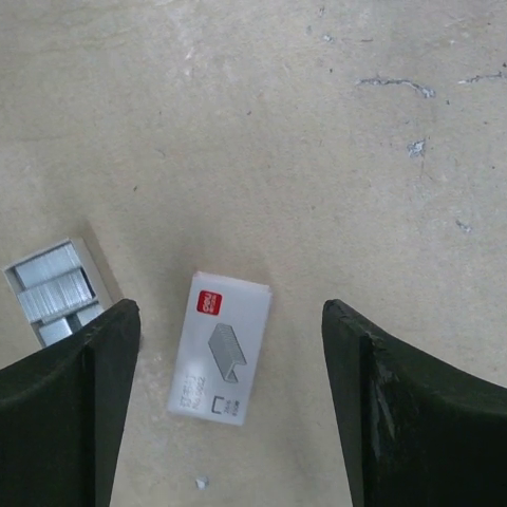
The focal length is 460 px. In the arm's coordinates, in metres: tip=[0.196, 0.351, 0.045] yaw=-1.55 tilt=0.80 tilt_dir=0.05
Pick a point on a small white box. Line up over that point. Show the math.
Small white box: pixel (228, 305)
Spot straight below the gripper: (232, 297)
Error right in the image: about -0.002 m
Error up in the image: about -0.004 m
Image right, in the arm's axes = (cos(yaw), sin(yaw)) = (cos(-1.55), sin(-1.55)) = (0.021, -1.000)
Image up, in the arm's axes = (-sin(yaw), cos(yaw)) = (1.000, 0.021)
Move = error right * image right + error up * image up = -0.002 * (0.021, -1.000) + (-0.004) * (1.000, 0.021) = (-0.004, 0.002) m
Goal = tip + move = (0.196, 0.351) + (-0.004, 0.002) = (0.192, 0.353) m
Distance to move = sqrt((-0.004)^2 + 0.002^2) = 0.004 m
Already lined up (within 0.02 m)? 0.004 < 0.02, so yes
